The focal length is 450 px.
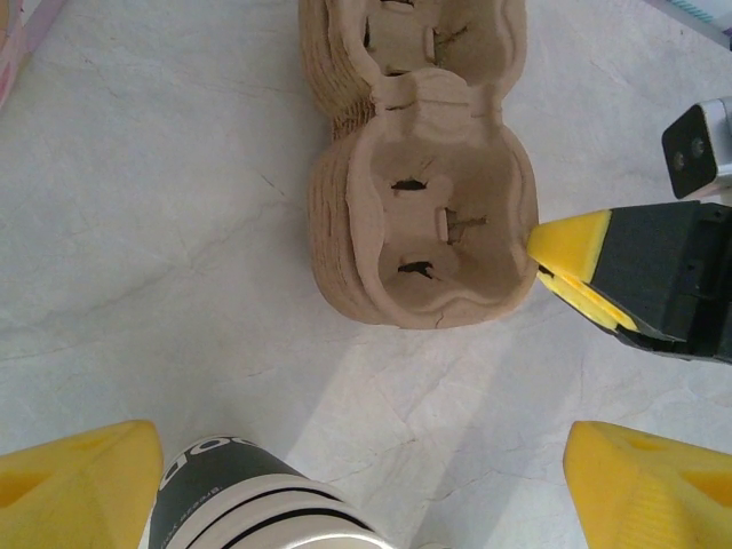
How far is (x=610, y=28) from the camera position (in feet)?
1.46

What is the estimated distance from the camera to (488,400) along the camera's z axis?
1.149 ft

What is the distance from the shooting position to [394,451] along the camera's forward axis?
12.11 inches

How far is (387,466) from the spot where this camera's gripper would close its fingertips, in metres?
0.23

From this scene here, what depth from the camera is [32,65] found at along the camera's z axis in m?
0.22

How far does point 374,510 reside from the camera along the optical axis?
29.9 centimetres

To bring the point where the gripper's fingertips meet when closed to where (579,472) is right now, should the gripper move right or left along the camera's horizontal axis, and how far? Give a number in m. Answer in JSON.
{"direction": "right", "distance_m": 0.043}

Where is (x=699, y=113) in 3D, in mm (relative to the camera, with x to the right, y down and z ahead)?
(169, -80, 220)

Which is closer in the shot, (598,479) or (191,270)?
(598,479)

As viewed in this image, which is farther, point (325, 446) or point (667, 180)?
point (667, 180)

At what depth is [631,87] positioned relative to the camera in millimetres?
458

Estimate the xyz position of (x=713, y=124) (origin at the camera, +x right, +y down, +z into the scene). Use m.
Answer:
(0.170, -0.073, 0.214)

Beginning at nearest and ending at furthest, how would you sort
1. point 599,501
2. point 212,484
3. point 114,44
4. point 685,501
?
1. point 685,501
2. point 599,501
3. point 212,484
4. point 114,44

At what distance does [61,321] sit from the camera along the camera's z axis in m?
0.22

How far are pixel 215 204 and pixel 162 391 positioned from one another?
0.11 m

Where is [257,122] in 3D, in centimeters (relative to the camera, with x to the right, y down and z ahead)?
(-6.1, -9.2, 27.0)

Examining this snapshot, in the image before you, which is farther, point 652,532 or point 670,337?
point 670,337

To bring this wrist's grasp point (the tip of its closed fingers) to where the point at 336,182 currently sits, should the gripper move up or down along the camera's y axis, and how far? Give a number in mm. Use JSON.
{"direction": "up", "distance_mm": 79}

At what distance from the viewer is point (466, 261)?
26.1 centimetres

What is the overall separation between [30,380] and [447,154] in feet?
0.77

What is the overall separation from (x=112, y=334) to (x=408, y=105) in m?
0.19

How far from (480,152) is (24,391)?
0.26m

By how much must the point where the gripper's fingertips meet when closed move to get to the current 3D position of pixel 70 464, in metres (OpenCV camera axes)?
(-0.046, -0.005, -0.023)

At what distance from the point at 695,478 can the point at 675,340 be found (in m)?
0.15

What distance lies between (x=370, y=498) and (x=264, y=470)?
0.474 feet

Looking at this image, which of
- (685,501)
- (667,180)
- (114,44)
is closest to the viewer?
(685,501)

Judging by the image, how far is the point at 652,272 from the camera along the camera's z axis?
190 millimetres
